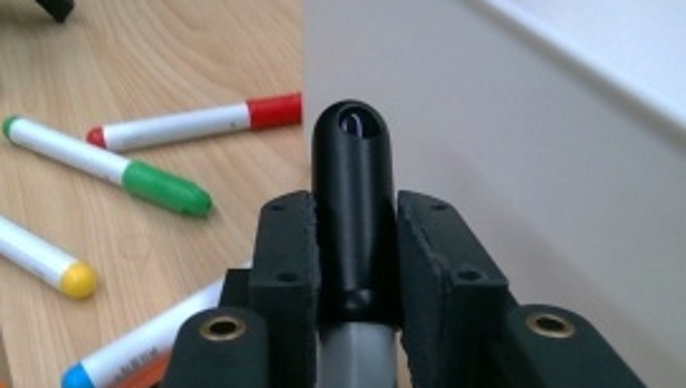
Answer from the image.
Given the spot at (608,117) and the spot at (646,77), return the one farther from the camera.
the spot at (646,77)

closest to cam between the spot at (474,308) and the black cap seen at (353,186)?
the spot at (474,308)

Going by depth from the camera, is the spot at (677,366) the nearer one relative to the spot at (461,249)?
no

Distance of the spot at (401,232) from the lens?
9.7 cm

